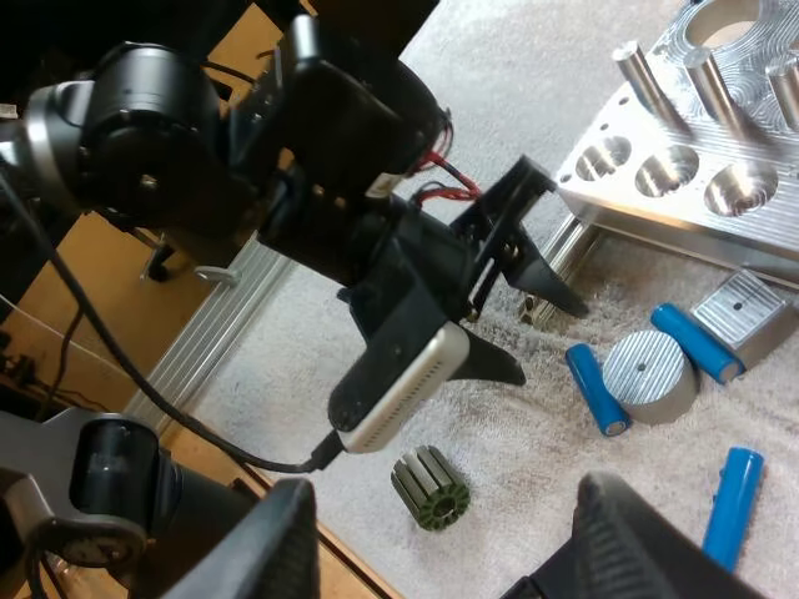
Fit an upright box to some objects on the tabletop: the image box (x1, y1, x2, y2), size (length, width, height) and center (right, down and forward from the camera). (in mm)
- blue cylinder: [650, 303, 744, 384], [63, 18, 20], [179, 28, 459] mm
- round metal cylinder: [603, 331, 697, 424], [48, 46, 29], [153, 49, 458] mm
- round metal cylinder: [684, 46, 737, 121], [19, 17, 101], [207, -116, 487] mm
- blue cylinder: [566, 343, 630, 437], [64, 18, 19], [126, 58, 484] mm
- round metal cylinder: [391, 447, 469, 530], [40, 39, 37], [24, 127, 507] mm

